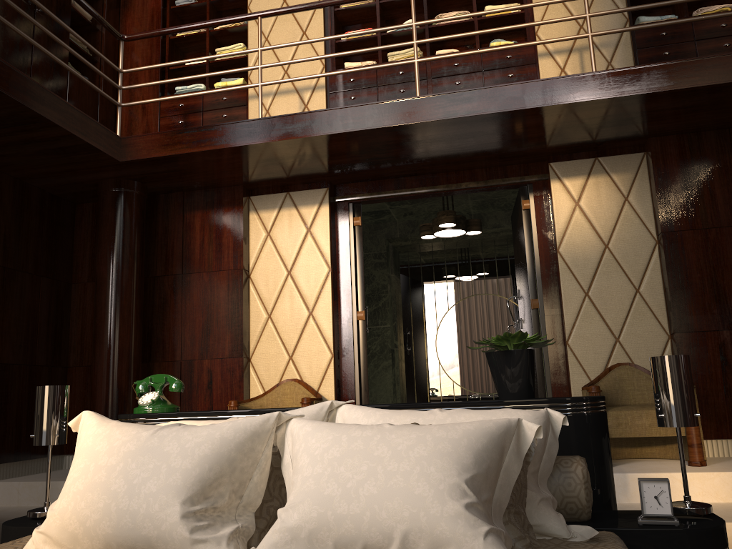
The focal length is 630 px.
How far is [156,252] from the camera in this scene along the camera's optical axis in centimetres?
455

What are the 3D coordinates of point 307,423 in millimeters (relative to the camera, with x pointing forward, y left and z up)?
(1314, 121, -309)

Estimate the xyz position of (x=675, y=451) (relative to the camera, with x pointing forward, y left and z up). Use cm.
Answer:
(351, -172, -98)

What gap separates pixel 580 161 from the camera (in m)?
4.10

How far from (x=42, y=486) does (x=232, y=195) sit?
219 centimetres

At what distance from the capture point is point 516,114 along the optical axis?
355 cm

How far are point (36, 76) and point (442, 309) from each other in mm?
3833

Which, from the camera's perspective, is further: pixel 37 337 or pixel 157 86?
pixel 157 86

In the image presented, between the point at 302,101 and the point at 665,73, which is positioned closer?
the point at 665,73

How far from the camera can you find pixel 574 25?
4.27m

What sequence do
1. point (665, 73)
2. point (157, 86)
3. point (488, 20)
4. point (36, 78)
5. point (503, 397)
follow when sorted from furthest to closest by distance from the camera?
1. point (157, 86)
2. point (488, 20)
3. point (36, 78)
4. point (665, 73)
5. point (503, 397)

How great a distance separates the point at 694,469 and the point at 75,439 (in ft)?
12.7

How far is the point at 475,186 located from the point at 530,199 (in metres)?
0.38

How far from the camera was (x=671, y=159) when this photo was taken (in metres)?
3.89

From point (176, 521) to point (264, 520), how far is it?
0.23m

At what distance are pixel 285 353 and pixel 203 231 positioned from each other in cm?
106

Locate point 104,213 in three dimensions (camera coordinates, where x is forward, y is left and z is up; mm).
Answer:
(4267, 1758, 411)

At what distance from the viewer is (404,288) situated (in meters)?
6.17

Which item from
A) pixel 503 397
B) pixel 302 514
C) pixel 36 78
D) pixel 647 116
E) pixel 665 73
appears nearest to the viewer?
pixel 302 514

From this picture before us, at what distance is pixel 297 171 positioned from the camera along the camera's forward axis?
4294 mm

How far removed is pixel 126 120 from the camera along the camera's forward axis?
4986mm

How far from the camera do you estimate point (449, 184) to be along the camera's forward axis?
4406 mm

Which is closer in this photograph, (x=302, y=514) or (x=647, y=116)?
(x=302, y=514)
